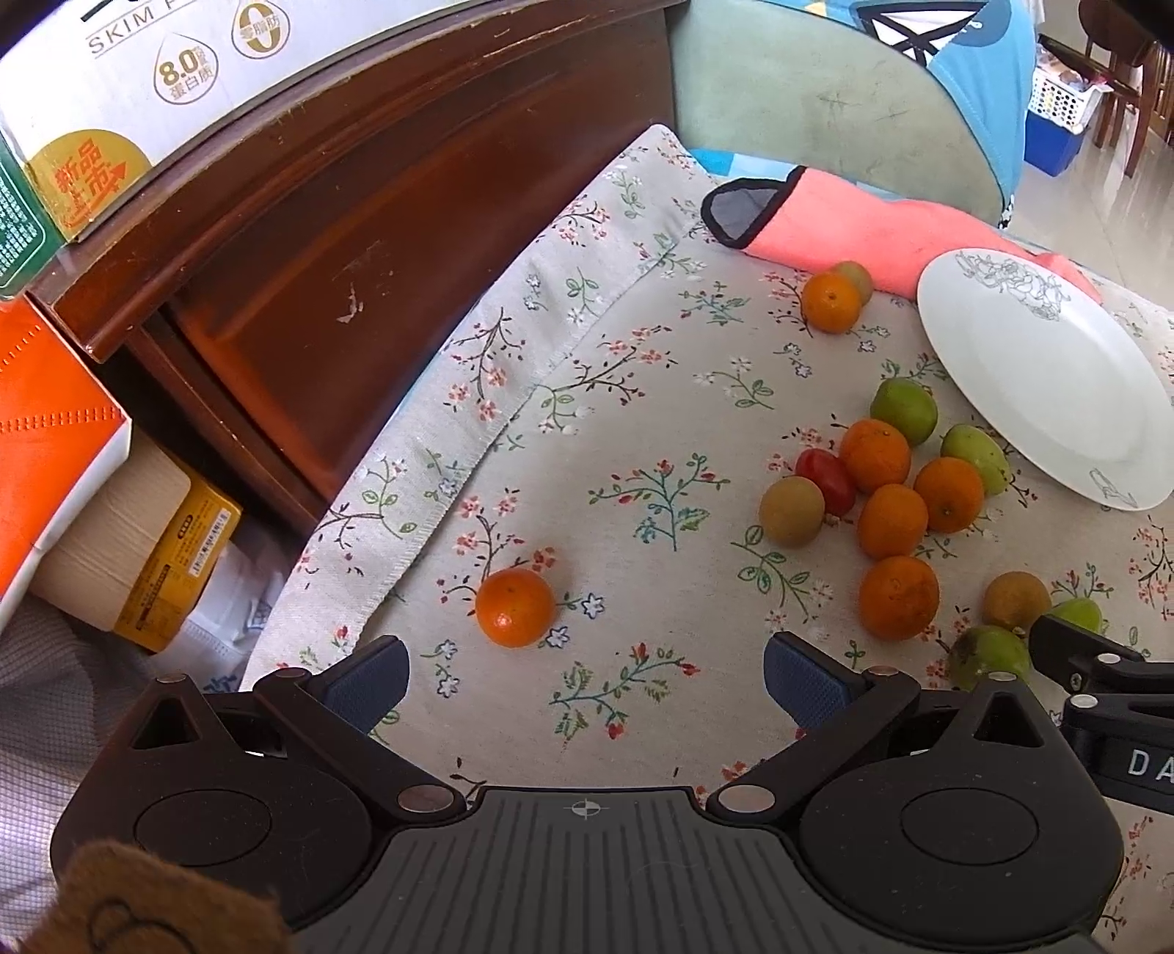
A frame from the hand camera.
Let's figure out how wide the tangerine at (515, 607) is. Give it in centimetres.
3.0 cm

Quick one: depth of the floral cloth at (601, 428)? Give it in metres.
0.257 m

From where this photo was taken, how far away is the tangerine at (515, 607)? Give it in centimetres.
19.5 cm

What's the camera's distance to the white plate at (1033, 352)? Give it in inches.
9.4 in

